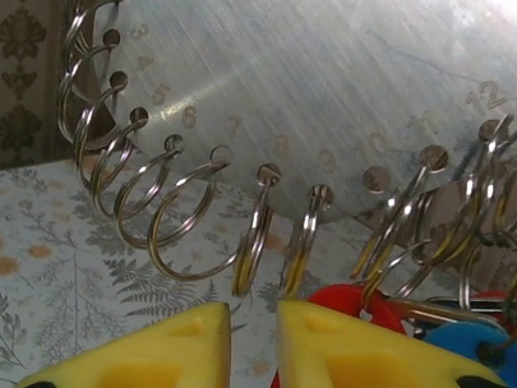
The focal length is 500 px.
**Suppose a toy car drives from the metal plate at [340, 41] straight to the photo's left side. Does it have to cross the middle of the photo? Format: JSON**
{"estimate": "yes"}

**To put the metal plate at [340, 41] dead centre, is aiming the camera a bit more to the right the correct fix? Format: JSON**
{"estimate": "yes"}

